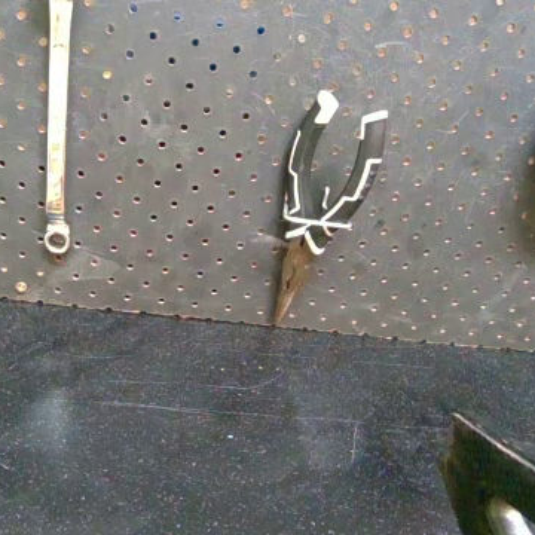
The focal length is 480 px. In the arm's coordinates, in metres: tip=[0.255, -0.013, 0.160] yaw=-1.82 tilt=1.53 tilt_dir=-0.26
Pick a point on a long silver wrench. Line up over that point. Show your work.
Long silver wrench: pixel (57, 119)
Going straight down, the gripper lands: below the picture
Gap right in the picture ≈ -0.106 m
Gap up in the picture ≈ 0.239 m
Picture right, in the arm's axes = (cos(yaw), sin(yaw)) = (cos(-1.82), sin(-1.82)) = (-0.247, -0.969)
Picture up, in the arm's axes = (-sin(yaw), cos(yaw)) = (0.969, -0.247)
Move = gap right * picture right + gap up * picture up = -0.106 * (-0.247, -0.969) + 0.239 * (0.969, -0.247) = (0.258, 0.044) m
Goal = tip + move = (0.255, -0.013) + (0.258, 0.044) = (0.513, 0.031) m
Length of the move = sqrt(0.258^2 + 0.044^2) = 0.262 m
Lined up before the move (within 0.02 m)? 0.262 >= 0.02, so no
